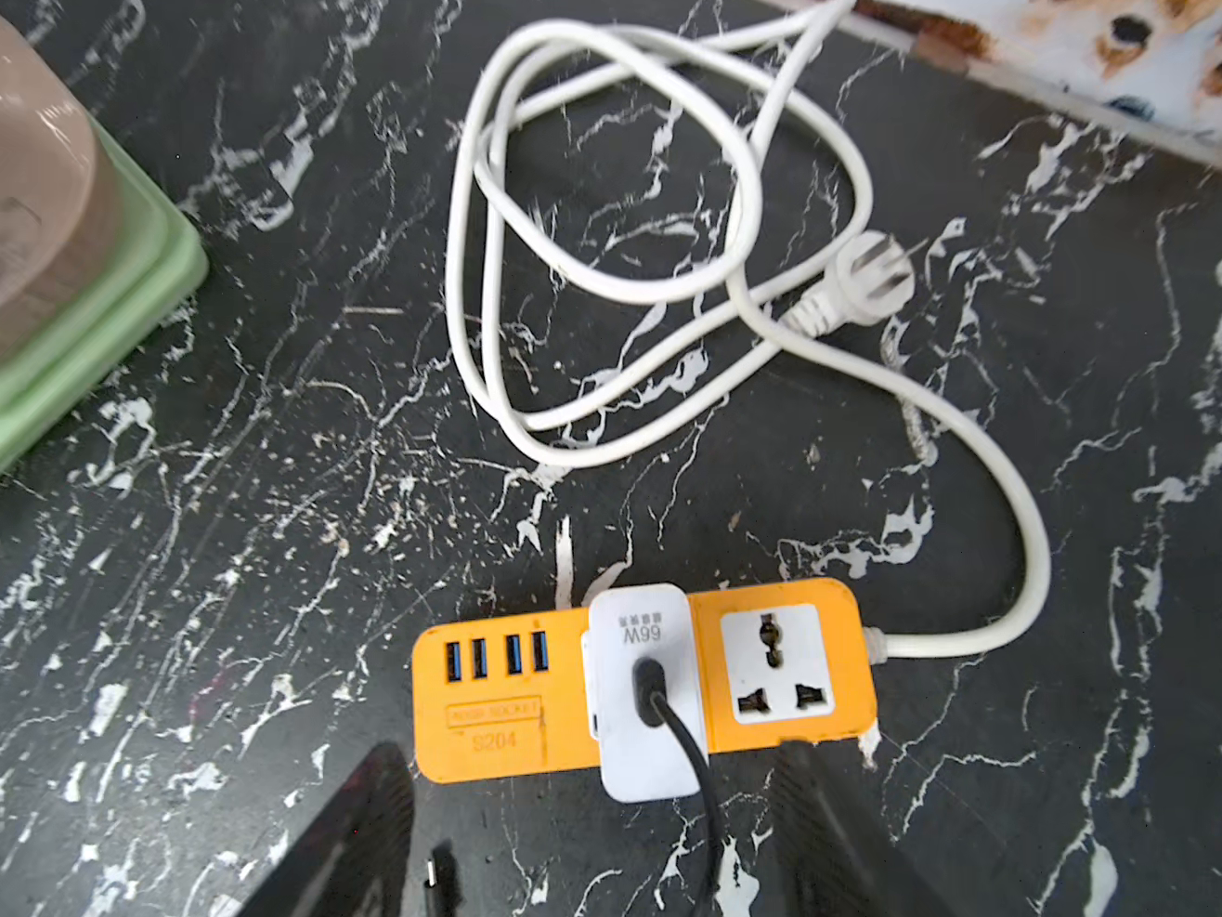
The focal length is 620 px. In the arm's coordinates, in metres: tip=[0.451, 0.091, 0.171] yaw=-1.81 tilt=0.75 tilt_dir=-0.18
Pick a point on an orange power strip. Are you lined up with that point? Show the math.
Orange power strip: pixel (501, 740)
Going straight down, the gripper lands at: (614, 708)
Offset right in the picture ≈ -0.041 m
Offset up in the picture ≈ -0.016 m
Picture right, in the arm's axes = (cos(yaw), sin(yaw)) = (cos(-1.81), sin(-1.81)) = (-0.237, -0.972)
Picture up, in the arm's axes = (-sin(yaw), cos(yaw)) = (0.972, -0.237)
Move = offset right × picture right + offset up × picture up = -0.041 × (-0.237, -0.972) + (-0.016) × (0.972, -0.237) = (-0.006, 0.044) m
Target = tip + move = (0.451, 0.091) + (-0.006, 0.044) = (0.445, 0.135) m
Length of the move = √((-0.006)² + 0.044²) = 0.044 m
Lined up (within 0.02 m)? 0.044 ≥ 0.02, so no
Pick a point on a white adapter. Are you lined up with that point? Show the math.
White adapter: pixel (641, 628)
Going straight down, the gripper lands at: (614, 708)
Offset right in the picture ≈ 0.007 m
Offset up in the picture ≈ 0.019 m
Picture right, in the arm's axes = (cos(yaw), sin(yaw)) = (cos(-1.81), sin(-1.81)) = (-0.237, -0.972)
Picture up, in the arm's axes = (-sin(yaw), cos(yaw)) = (0.972, -0.237)
Move = offset right × picture right + offset up × picture up = 0.007 × (-0.237, -0.972) + 0.019 × (0.972, -0.237) = (0.017, -0.011) m
Target = tip + move = (0.451, 0.091) + (0.017, -0.011) = (0.468, 0.080) m
Length of the move = √(0.017² + (-0.011)²) = 0.02025 m
Lined up (within 0.02 m)? 0.02025 ≥ 0.02, so no
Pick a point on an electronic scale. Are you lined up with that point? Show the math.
Electronic scale: pixel (19, 396)
Going straight down, the gripper lands at: (614, 708)
Offset right in the picture ≈ -0.258 m
Offset up in the picture ≈ 0.105 m
Picture right, in the arm's axes = (cos(yaw), sin(yaw)) = (cos(-1.81), sin(-1.81)) = (-0.237, -0.972)
Picture up, in the arm's axes = (-sin(yaw), cos(yaw)) = (0.972, -0.237)
Move = offset right × picture right + offset up × picture up = -0.258 × (-0.237, -0.972) + 0.105 × (0.972, -0.237) = (0.163, 0.226) m
Target = tip + move = (0.451, 0.091) + (0.163, 0.226) = (0.614, 0.317) m
Length of the move = √(0.163² + 0.226²) = 0.279 m
Lined up (within 0.02 m)? 0.279 ≥ 0.02, so no
